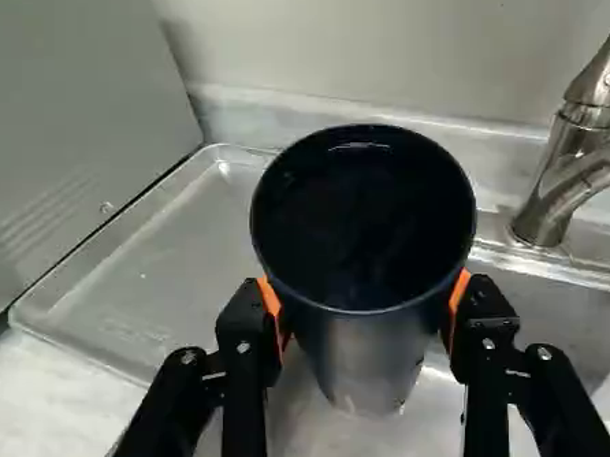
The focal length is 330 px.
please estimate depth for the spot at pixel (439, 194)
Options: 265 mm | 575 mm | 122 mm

122 mm

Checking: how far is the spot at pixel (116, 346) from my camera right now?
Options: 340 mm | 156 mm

340 mm

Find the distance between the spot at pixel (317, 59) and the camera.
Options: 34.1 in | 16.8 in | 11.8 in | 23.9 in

16.8 in

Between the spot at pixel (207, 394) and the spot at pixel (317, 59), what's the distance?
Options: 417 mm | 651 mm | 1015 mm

417 mm

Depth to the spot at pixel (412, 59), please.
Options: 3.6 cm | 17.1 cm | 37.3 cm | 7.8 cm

37.3 cm

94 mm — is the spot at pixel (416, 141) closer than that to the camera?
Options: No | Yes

No

